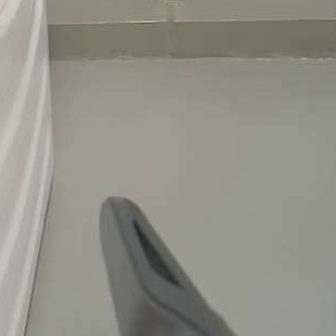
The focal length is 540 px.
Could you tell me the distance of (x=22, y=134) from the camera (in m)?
0.475

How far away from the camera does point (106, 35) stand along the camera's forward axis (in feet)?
3.393

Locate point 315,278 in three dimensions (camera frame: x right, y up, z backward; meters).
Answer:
(0.157, -0.124, -0.684)

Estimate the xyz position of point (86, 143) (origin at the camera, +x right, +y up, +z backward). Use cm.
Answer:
(-12.4, 3.8, -84.0)

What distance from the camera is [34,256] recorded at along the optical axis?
0.577 meters

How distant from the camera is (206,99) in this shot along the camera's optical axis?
38.32 inches

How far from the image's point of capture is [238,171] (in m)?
0.822

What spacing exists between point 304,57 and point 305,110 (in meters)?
0.169

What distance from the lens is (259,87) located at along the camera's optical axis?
1012mm

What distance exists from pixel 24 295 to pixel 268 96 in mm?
609

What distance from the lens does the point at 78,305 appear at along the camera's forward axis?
59.7 centimetres

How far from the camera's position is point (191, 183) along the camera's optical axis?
792 mm

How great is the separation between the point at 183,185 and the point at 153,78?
300mm

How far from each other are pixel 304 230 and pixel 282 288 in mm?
105

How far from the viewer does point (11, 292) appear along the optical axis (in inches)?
17.45

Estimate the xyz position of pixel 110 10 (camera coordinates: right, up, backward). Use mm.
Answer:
(-111, 310, -1066)

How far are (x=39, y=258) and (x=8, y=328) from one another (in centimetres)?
20.3
